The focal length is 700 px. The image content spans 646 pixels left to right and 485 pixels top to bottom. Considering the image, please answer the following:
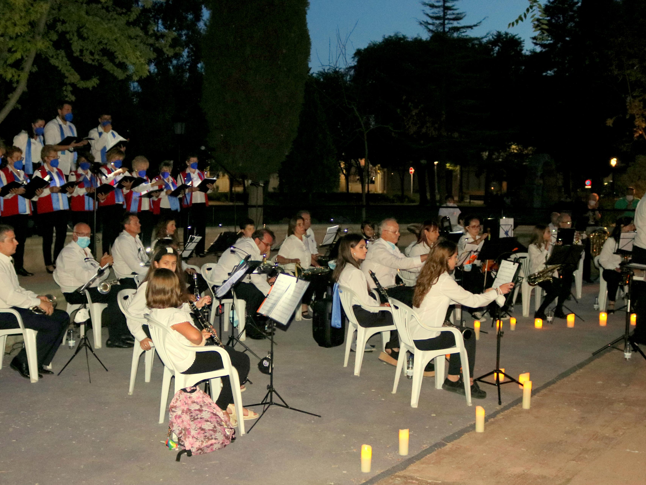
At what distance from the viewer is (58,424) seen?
5.64m

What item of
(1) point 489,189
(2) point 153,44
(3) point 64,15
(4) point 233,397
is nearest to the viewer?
(4) point 233,397

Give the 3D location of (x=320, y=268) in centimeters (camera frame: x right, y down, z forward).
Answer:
(-4, 33, 915)

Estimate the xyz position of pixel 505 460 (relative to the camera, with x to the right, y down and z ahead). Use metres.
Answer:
(1.32, 1.57, 5.04)

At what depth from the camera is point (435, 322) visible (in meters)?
6.32

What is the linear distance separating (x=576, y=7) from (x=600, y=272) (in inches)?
1337

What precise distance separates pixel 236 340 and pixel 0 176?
12.9 feet

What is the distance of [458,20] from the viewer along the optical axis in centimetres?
4012

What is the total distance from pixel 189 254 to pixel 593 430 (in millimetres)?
5389

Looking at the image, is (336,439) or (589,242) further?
(589,242)

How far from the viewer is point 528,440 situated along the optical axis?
17.9 ft

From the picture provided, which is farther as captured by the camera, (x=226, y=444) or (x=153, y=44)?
(x=153, y=44)

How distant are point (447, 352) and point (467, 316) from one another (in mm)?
4178

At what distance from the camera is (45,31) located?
13090mm

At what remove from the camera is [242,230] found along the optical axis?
996cm

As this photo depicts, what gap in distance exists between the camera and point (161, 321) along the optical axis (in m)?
5.38

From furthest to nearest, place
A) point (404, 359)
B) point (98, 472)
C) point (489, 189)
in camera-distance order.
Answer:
1. point (489, 189)
2. point (404, 359)
3. point (98, 472)

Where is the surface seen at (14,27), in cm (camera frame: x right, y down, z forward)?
(-455, -318, 1041)

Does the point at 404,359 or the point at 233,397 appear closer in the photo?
the point at 233,397

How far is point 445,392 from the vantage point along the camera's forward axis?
6.67m

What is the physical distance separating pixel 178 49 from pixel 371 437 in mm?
10643

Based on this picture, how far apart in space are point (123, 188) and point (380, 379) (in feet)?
20.1

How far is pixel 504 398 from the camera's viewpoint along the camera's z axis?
21.3 ft
